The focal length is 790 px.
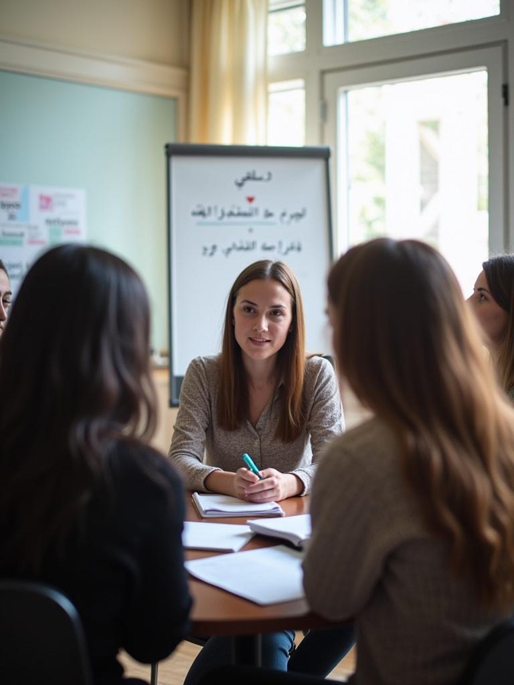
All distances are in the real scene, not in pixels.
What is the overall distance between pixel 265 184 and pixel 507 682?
2786 millimetres

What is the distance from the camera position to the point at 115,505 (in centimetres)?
111

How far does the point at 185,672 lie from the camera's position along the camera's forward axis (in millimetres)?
2736

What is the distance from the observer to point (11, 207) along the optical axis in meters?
3.61

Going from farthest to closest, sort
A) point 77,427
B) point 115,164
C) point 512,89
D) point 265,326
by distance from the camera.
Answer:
point 115,164
point 512,89
point 265,326
point 77,427

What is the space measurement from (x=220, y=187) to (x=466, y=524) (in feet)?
8.85

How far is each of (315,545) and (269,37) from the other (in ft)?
11.3

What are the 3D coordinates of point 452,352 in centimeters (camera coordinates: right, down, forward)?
(29, 2, 115)

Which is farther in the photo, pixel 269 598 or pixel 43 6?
pixel 43 6

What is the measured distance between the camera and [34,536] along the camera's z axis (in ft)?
3.56

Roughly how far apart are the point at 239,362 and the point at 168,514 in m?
1.20

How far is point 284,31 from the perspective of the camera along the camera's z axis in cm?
402

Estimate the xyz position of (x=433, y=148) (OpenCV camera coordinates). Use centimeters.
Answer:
(82, -90, 365)

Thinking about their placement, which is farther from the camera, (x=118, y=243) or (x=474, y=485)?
(x=118, y=243)

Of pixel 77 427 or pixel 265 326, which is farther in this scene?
pixel 265 326

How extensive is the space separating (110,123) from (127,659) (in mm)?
2512

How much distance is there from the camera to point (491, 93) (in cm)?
337

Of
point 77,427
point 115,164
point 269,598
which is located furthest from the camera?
point 115,164

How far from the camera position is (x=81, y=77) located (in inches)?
150

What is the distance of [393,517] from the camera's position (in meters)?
1.10

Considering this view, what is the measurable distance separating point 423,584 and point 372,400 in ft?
0.89

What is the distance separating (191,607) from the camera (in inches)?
47.6

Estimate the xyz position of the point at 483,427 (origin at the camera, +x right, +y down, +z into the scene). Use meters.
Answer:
(0.33, 0.12, 1.14)
